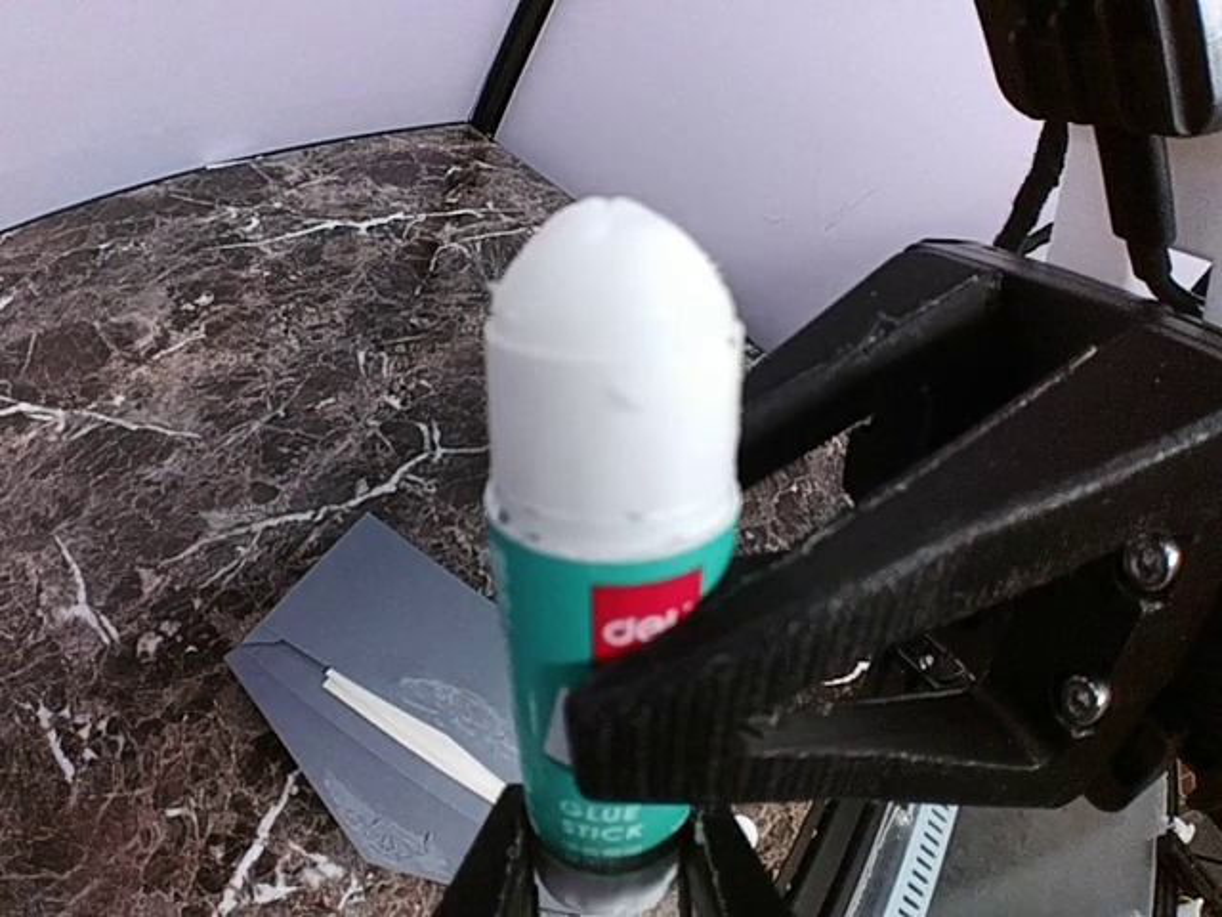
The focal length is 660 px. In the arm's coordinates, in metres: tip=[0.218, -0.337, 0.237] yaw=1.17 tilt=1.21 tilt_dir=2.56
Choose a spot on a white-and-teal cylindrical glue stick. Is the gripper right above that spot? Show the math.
White-and-teal cylindrical glue stick: at (613, 335)
Spot straight below the gripper: (610, 809)
Error right in the image ≈ -0.031 m
Error up in the image ≈ 0.015 m
Image right, in the arm's axes = (cos(yaw), sin(yaw)) = (cos(1.17), sin(1.17)) = (0.390, 0.921)
Image up, in the arm's axes = (-sin(yaw), cos(yaw)) = (-0.921, 0.390)
Move = error right × image right + error up × image up = -0.031 × (0.390, 0.921) + 0.015 × (-0.921, 0.390) = (-0.026, -0.023) m
Target = tip + move = (0.218, -0.337) + (-0.026, -0.023) = (0.192, -0.360) m
Distance to move = √((-0.026)² + (-0.023)²) = 0.035 m
Lined up (within 0.02 m)? 0.035 ≥ 0.02, so no
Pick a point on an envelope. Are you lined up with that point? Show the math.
Envelope: at (379, 616)
Spot straight below the gripper: (610, 809)
Error right in the image ≈ -0.028 m
Error up in the image ≈ 0.139 m
Image right, in the arm's axes = (cos(yaw), sin(yaw)) = (cos(1.17), sin(1.17)) = (0.390, 0.921)
Image up, in the arm's axes = (-sin(yaw), cos(yaw)) = (-0.921, 0.390)
Move = error right × image right + error up × image up = -0.028 × (0.390, 0.921) + 0.139 × (-0.921, 0.390) = (-0.139, 0.028) m
Target = tip + move = (0.218, -0.337) + (-0.139, 0.028) = (0.079, -0.309) m
Distance to move = √((-0.139)² + 0.028²) = 0.142 m
Lined up (within 0.02 m)? 0.142 ≥ 0.02, so no
